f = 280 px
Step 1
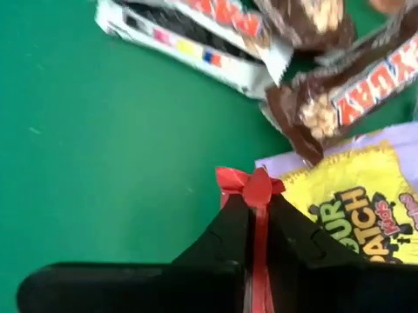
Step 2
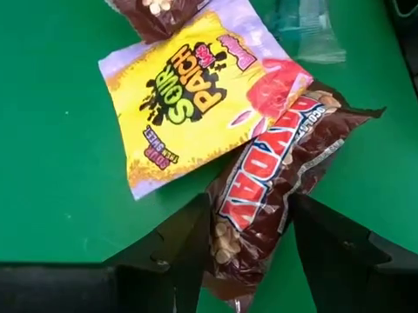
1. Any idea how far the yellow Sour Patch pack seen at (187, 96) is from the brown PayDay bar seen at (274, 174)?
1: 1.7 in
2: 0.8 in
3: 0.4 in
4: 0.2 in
1
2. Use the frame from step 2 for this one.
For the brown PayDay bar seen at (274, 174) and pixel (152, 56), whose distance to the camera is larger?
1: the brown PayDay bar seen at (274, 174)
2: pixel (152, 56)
2
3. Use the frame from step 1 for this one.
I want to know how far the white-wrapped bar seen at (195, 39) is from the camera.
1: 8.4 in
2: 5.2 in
2
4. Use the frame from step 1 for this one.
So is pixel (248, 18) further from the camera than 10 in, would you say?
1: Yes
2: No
2
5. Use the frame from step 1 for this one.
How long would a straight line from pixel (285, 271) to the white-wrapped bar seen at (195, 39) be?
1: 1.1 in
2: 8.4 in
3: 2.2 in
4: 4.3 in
4
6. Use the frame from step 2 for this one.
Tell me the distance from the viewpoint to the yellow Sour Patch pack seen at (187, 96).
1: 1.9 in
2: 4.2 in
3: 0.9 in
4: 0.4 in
2
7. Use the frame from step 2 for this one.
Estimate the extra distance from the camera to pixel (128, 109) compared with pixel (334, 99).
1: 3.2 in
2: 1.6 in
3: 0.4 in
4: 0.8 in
4
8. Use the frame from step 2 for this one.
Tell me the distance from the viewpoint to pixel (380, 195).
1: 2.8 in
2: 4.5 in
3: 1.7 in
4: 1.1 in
2
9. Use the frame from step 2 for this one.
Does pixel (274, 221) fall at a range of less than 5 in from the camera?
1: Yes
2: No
1
